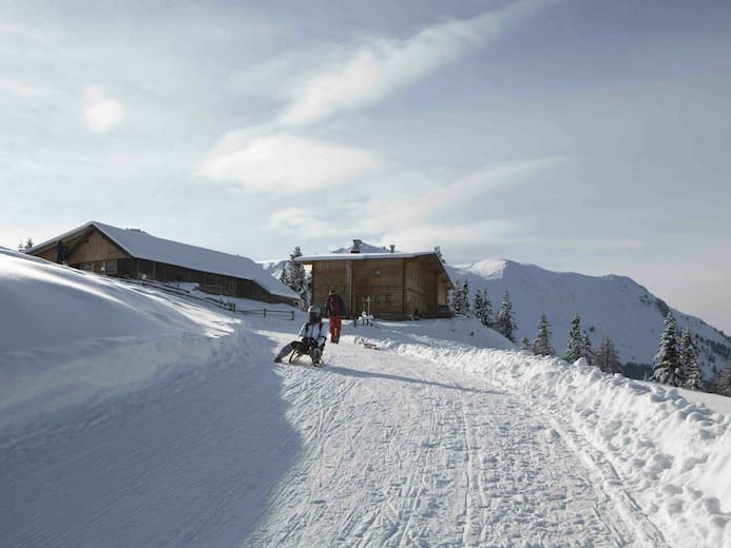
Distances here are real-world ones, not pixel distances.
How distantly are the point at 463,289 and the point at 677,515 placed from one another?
2618 inches

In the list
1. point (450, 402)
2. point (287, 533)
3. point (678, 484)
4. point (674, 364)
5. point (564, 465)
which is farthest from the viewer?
point (674, 364)

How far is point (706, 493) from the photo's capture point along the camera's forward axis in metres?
4.40

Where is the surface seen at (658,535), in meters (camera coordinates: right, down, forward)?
(2.40, 2.15, 4.06)

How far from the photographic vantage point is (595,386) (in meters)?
8.65

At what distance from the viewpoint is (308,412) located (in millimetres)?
7623

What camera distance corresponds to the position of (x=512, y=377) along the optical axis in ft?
39.6

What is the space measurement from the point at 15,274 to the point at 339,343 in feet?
41.7

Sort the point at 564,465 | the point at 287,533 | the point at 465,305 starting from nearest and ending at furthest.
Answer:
the point at 287,533 < the point at 564,465 < the point at 465,305

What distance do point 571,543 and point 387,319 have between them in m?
32.1

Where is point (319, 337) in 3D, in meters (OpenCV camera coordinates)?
(-1.17, 1.62, 12.62)

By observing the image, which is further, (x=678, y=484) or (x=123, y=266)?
(x=123, y=266)

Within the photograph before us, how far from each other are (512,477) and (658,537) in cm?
147

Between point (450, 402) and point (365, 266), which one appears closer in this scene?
point (450, 402)

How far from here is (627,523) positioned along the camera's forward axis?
427cm

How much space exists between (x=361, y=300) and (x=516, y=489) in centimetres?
3288

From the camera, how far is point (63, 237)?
37.2 m

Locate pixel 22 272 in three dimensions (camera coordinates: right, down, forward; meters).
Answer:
(-6.78, -0.02, 9.96)

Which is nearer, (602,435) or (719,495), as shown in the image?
(719,495)

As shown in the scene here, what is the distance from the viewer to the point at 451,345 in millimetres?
22937

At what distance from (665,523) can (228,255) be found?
44.3 meters

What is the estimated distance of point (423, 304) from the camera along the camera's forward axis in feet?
139

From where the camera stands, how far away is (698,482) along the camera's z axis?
463cm
